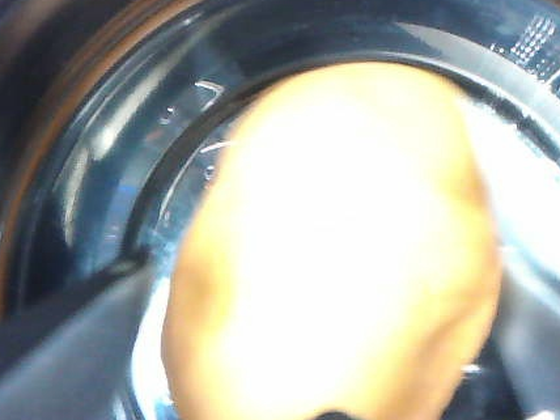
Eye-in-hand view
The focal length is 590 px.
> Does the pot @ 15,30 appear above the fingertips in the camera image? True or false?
true
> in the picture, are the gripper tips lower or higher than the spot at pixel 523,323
higher
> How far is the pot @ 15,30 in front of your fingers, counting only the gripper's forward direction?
about 0.013 m
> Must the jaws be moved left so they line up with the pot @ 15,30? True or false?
true
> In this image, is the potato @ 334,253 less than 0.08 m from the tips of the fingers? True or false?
true
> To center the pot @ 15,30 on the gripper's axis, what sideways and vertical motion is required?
left: 0.066 m, up: 0.050 m
